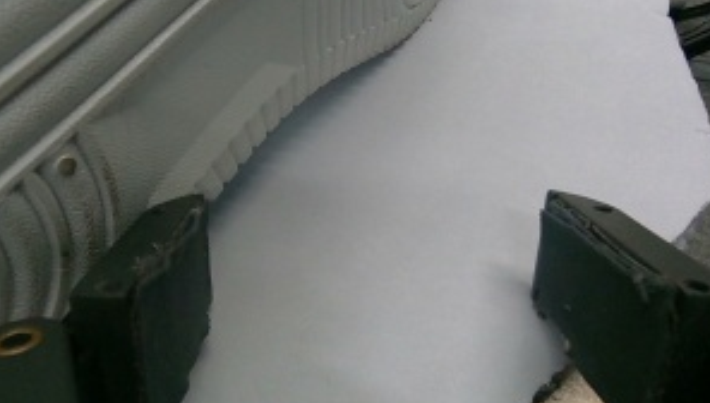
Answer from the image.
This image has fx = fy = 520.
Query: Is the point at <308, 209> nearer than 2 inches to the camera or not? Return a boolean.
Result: false
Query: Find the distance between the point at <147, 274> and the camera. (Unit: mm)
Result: 64
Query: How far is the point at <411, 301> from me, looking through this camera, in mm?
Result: 110
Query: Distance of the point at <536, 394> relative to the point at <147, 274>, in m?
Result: 0.074
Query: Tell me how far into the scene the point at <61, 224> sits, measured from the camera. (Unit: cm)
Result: 8.0
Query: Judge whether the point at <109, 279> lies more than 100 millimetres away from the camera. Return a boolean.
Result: false
